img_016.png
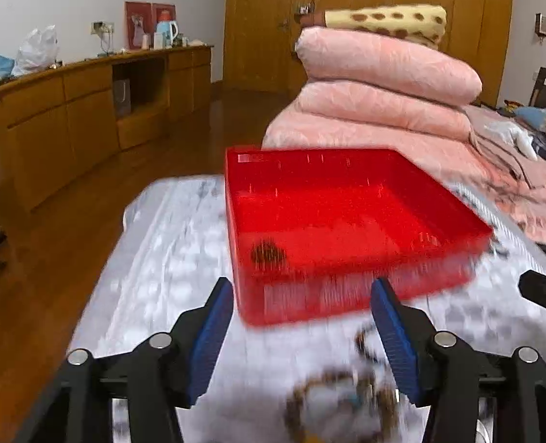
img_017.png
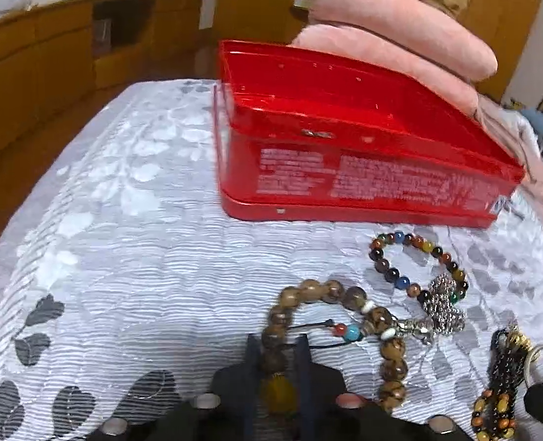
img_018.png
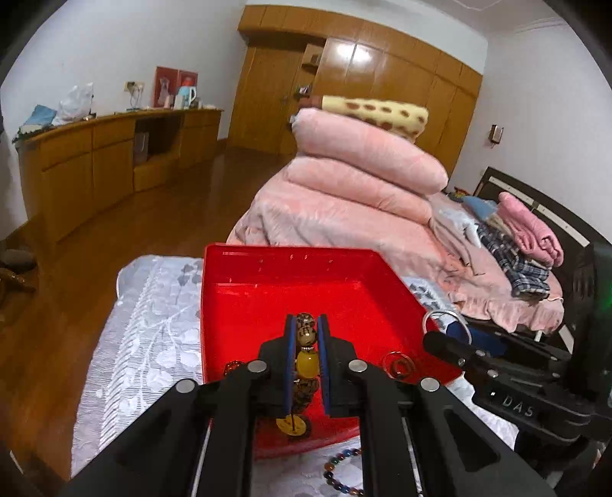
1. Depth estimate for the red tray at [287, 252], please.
30.5 cm
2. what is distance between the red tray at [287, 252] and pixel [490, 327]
102.7 cm
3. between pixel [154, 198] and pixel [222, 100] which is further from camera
Pixel [222, 100]
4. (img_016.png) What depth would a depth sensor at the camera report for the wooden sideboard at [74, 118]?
123.5 cm
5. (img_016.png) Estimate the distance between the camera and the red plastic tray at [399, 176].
40.2 cm
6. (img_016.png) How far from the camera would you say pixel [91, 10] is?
140.6 cm
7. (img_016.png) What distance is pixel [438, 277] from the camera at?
24.0 cm
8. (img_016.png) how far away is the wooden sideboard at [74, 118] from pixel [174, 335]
163.2 cm
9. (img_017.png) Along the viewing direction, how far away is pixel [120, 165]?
19.9 cm
